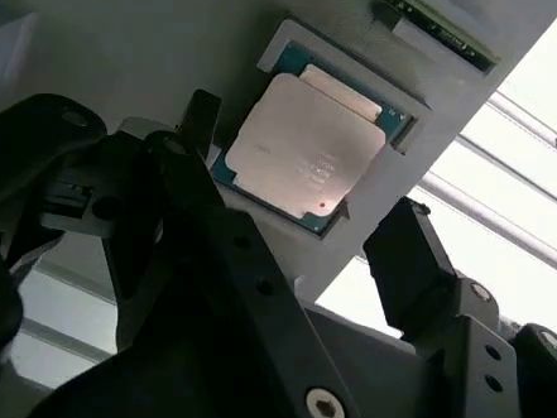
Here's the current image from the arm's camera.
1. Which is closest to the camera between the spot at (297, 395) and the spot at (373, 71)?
spot at (297, 395)
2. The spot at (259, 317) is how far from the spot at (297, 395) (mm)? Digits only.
13
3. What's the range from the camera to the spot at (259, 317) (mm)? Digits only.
71
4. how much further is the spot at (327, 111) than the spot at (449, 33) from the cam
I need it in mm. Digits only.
22
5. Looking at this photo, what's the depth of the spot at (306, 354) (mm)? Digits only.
69
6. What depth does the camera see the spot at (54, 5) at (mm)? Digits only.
155
